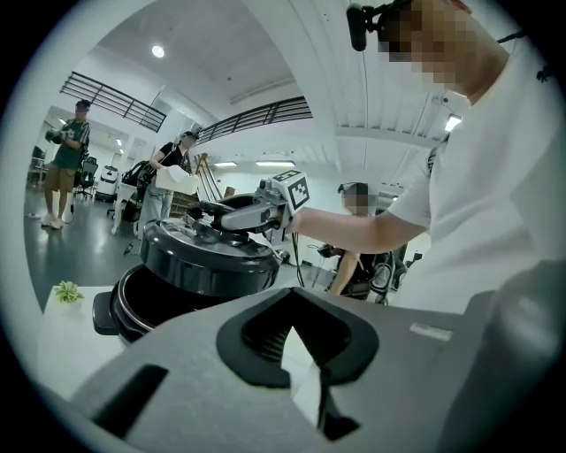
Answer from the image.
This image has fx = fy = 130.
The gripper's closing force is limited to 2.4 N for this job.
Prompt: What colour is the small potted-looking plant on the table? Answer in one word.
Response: Green

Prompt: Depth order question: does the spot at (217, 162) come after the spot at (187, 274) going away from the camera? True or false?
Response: True

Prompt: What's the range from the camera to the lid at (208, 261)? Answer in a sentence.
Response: The lid at (208, 261) appears at a camera distance of 0.13 meters.

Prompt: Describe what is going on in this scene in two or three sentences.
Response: A person in a white T-shirt holds a gripper device with a black-and-white marker on it above a dark pot, with the lid raised. Several other people are around the bright, white-walled room behind, some standing and holding things. A small plant sits on the table beside the pot.

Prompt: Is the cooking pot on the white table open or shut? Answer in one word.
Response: Open

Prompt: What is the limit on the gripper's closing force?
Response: 2.4 N

